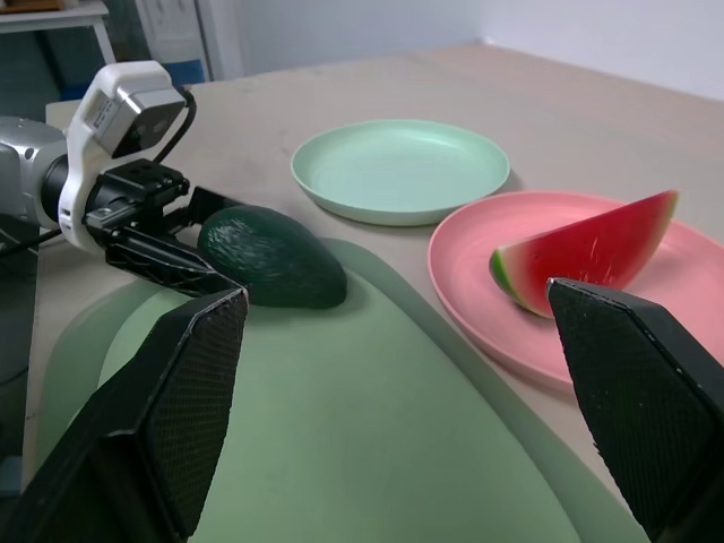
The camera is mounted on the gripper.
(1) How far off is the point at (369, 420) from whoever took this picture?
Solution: Approx. 21.7cm.
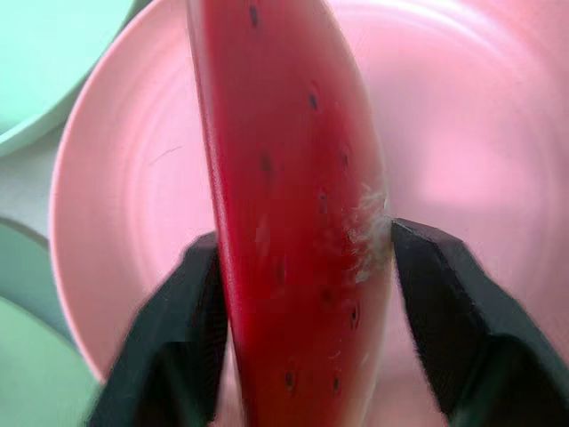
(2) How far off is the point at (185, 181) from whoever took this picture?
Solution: Approx. 15.1cm.
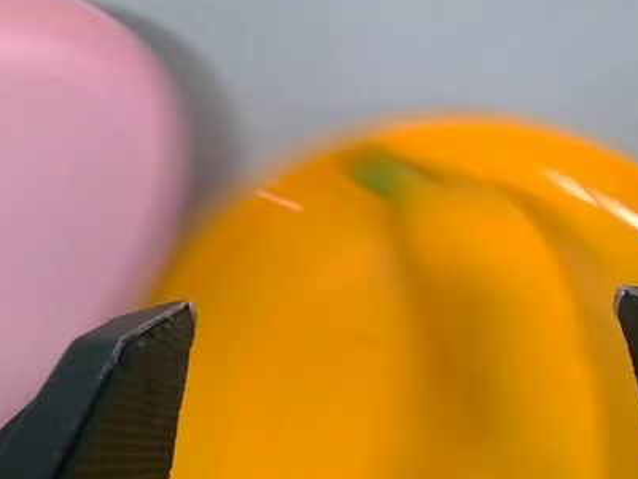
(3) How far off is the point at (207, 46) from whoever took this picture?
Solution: Approx. 26.2cm.
